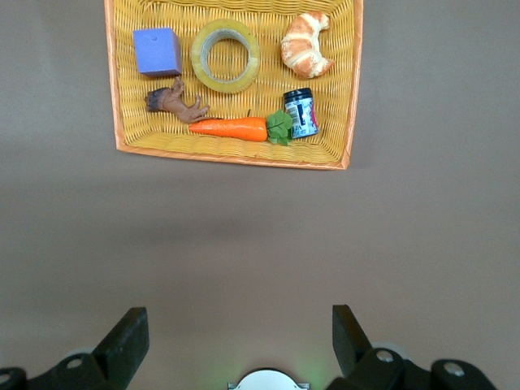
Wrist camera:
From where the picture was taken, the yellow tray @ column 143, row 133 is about 56.1 centimetres away.
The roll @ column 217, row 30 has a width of 11.1 centimetres.
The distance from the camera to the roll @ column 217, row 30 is 49.9 centimetres.
